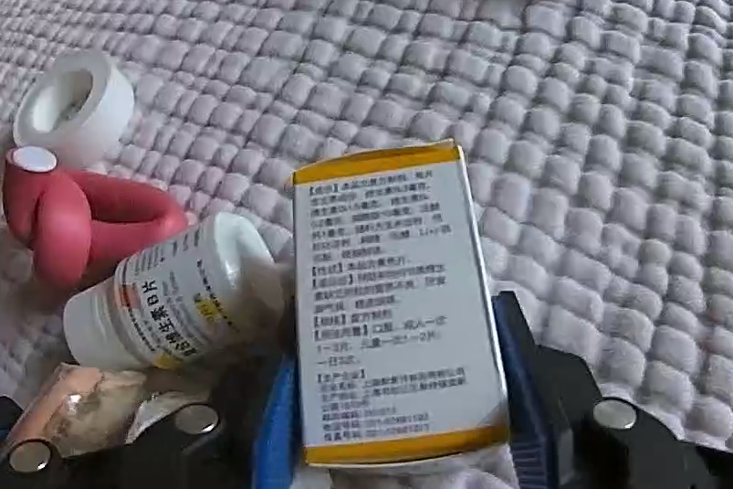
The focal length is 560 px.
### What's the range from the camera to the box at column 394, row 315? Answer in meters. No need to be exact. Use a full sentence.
The estimated depth of the box at column 394, row 315 from the camera is 0.09 meters.

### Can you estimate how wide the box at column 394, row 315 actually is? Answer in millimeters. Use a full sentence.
Edge to edge, the box at column 394, row 315 spans 33 millimeters.

